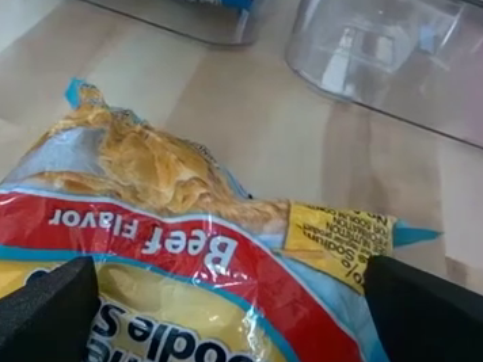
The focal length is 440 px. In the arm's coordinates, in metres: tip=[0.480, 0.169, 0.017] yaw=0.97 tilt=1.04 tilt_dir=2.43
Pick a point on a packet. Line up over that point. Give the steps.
Packet: at (236, 351)
Where the gripper would land: (231, 274)
Gap right in the picture ≈ 0.000 m
Gap up in the picture ≈ -0.019 m
Picture right, in the arm's axes = (cos(yaw), sin(yaw)) = (cos(0.97), sin(0.97)) = (0.565, 0.825)
Picture up, in the arm's axes = (-sin(yaw), cos(yaw)) = (-0.825, 0.565)
Move = gap right × picture right + gap up × picture up = 0.000 × (0.565, 0.825) + (-0.019) × (-0.825, 0.565) = (0.016, -0.011) m
Goal = tip + move = (0.480, 0.169) + (0.016, -0.011) = (0.496, 0.158) m
Distance to move = √(0.016² + (-0.011)²) = 0.019 m
Lined up already (within 0.02 m)? 0.019 < 0.02, so yes
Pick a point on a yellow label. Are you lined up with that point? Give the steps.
Yellow label: at (337, 236)
Where the gripper would land: (231, 274)
Gap right in the picture ≈ 0.028 m
Gap up in the picture ≈ 0.011 m
Picture right, in the arm's axes = (cos(yaw), sin(yaw)) = (cos(0.97), sin(0.97)) = (0.565, 0.825)
Picture up, in the arm's axes = (-sin(yaw), cos(yaw)) = (-0.825, 0.565)
Move = gap right × picture right + gap up × picture up = 0.028 × (0.565, 0.825) + 0.011 × (-0.825, 0.565) = (0.007, 0.029) m
Goal = tip + move = (0.480, 0.169) + (0.007, 0.029) = (0.487, 0.198) m
Distance to move = √(0.007² + 0.029²) = 0.030 m
Lined up (within 0.02 m)? 0.030 ≥ 0.02, so no
